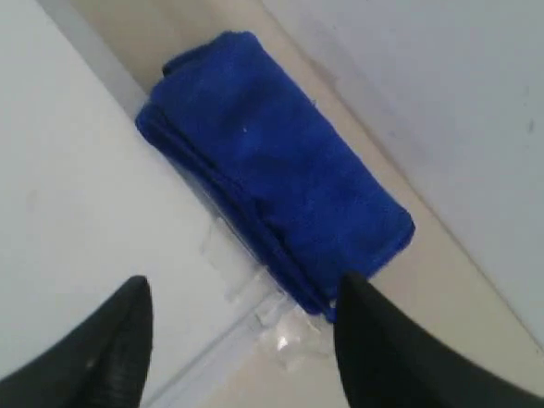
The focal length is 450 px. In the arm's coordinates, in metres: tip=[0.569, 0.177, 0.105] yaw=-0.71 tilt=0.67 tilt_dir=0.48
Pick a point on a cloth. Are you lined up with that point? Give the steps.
Cloth: at (271, 172)
Going straight down, the gripper lands at: (177, 305)
Error right in the image ≈ 0.036 m
Error up in the image ≈ 0.061 m
Image right, in the arm's axes = (cos(yaw), sin(yaw)) = (cos(-0.71), sin(-0.71)) = (0.758, -0.652)
Image up, in the arm's axes = (-sin(yaw), cos(yaw)) = (0.652, 0.758)
Move = error right * image right + error up * image up = 0.036 * (0.758, -0.652) + 0.061 * (0.652, 0.758) = (0.067, 0.023) m
Target = tip + move = (0.569, 0.177) + (0.067, 0.023) = (0.636, 0.200) m
Length of the move = sqrt(0.067^2 + 0.023^2) = 0.071 m
Lined up (within 0.02 m)? 0.071 >= 0.02, so no
